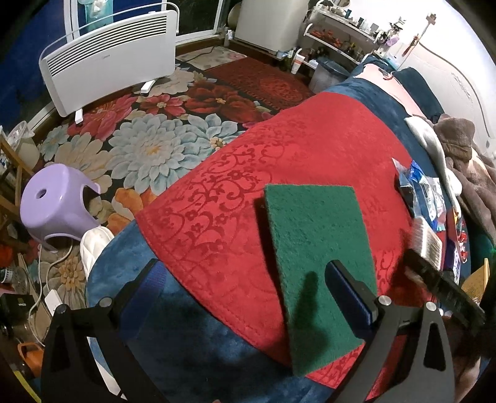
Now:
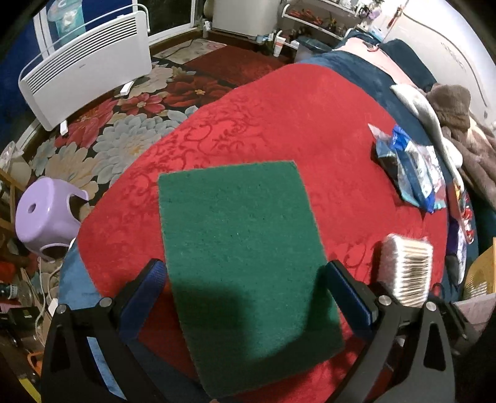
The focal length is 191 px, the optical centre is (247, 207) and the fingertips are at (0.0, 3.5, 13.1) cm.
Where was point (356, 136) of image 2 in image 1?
[383, 168]
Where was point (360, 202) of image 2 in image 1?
[389, 221]
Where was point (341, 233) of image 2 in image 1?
[379, 243]
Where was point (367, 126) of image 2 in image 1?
[391, 159]
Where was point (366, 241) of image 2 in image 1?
[393, 251]
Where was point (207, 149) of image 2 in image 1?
[283, 167]
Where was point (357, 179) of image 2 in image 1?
[386, 203]
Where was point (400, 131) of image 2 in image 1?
[416, 166]
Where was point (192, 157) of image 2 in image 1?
[274, 172]
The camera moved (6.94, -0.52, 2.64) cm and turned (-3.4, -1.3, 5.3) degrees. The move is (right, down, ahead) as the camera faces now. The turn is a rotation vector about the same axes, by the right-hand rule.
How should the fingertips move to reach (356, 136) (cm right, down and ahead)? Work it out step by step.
Match in image 1: (383, 168)
Lens distortion: too large to triangulate
Depth by eye ≈ 19.2 cm
Right of the camera ≈ 13.1 cm
Down from the camera ≈ -8.5 cm
From the fingertips = (right, down, depth) - fingertips = (13.1, -8.5, 19.2) - (0.0, 3.5, 13.1) = (13.1, -12.0, 6.1) cm
Would closing now pinch that exact spot? no
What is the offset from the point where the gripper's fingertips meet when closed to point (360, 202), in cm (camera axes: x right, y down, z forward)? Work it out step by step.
Match in image 1: (389, 221)
Lens distortion: too large to triangulate
Depth by eye ≈ 15.3 cm
Right of the camera ≈ 10.4 cm
Down from the camera ≈ -0.4 cm
From the fingertips = (right, down, depth) - fingertips = (10.4, -0.4, 15.3) - (0.0, 3.5, 13.1) = (10.4, -3.9, 2.2) cm
Would closing now pinch that exact spot? no
